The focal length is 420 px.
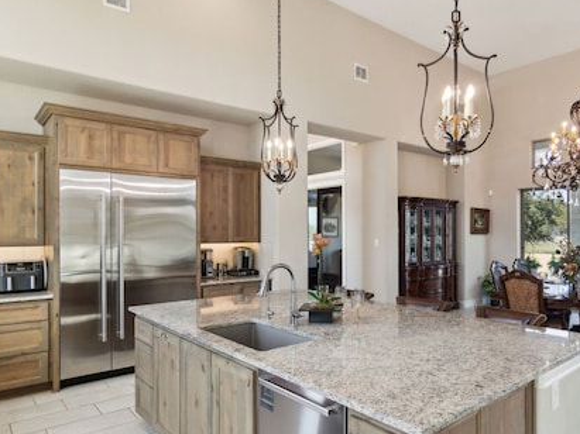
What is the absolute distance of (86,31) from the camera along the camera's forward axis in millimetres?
4314

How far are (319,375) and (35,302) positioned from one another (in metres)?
3.48

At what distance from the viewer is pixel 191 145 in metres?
4.97

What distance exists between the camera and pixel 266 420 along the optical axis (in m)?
1.93

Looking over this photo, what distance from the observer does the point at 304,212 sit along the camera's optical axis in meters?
5.79

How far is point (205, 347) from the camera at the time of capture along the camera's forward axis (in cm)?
238

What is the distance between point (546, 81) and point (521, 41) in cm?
126

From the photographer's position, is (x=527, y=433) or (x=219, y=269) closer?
(x=527, y=433)

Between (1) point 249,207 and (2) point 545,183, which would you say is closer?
(1) point 249,207

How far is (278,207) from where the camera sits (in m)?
5.56

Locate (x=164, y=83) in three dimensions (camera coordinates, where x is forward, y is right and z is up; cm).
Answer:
(471, -131, 140)

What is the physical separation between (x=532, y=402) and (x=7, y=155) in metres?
4.72

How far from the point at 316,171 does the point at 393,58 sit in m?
2.75

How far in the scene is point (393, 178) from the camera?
6961mm

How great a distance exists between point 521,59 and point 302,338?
26.0 ft

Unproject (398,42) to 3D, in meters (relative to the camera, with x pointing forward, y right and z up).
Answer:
(7.15, 1.85, 2.91)

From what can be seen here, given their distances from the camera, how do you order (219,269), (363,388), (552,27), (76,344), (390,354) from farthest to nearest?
(552,27) > (219,269) > (76,344) > (390,354) > (363,388)

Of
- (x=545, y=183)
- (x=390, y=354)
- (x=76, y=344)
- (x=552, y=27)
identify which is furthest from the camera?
(x=545, y=183)

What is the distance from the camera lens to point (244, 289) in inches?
209

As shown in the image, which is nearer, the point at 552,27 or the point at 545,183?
the point at 552,27

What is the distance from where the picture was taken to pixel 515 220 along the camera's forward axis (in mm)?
8305

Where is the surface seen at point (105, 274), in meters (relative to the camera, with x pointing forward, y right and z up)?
(4.37, -1.82, -0.58)

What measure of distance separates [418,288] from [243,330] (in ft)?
17.4
